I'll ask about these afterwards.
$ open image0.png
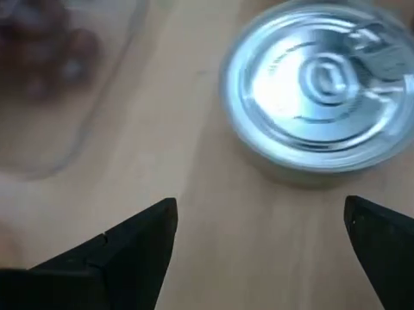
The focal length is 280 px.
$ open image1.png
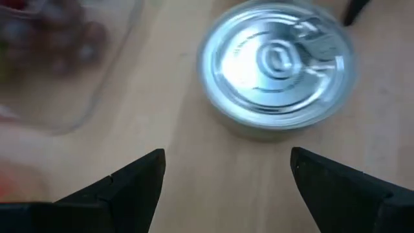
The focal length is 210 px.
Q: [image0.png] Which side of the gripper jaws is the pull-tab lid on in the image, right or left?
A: Right.
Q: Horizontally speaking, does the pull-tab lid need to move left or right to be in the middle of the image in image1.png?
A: Left.
